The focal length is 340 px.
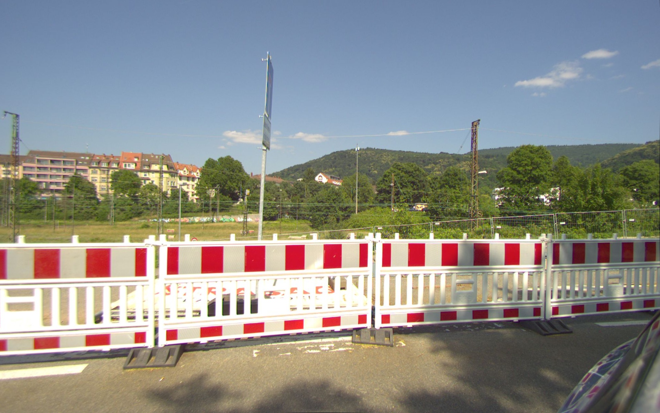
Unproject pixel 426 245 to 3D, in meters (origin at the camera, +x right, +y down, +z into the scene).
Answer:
(7.25, 2.99, 24.45)

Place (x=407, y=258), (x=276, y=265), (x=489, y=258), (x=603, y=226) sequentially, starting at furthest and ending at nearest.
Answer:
(x=603, y=226), (x=276, y=265), (x=407, y=258), (x=489, y=258)

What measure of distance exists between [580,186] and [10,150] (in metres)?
53.0

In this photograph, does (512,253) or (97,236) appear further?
(97,236)

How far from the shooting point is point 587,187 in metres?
24.1

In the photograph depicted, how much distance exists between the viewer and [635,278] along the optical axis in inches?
270

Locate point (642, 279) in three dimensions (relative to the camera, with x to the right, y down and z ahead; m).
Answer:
(6.22, 1.45, 6.70)

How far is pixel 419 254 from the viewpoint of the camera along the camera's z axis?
2150 centimetres

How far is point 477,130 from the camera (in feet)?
113

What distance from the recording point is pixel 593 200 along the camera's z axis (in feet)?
79.2

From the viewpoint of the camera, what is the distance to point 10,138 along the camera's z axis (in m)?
35.7

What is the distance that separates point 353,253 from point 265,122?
859 inches

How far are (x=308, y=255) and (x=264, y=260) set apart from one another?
10.8ft

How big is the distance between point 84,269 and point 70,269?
132 cm

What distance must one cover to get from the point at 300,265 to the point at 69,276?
18.0m

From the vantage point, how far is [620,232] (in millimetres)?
22958

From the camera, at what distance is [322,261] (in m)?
20.8

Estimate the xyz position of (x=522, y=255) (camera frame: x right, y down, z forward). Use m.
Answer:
(10.58, 2.72, 18.35)

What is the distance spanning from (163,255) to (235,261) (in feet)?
21.8

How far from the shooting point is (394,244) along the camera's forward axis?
82.3 feet

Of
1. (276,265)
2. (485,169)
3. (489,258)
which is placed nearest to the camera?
(489,258)

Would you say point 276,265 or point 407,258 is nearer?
point 407,258

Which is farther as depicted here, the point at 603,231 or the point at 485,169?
the point at 485,169
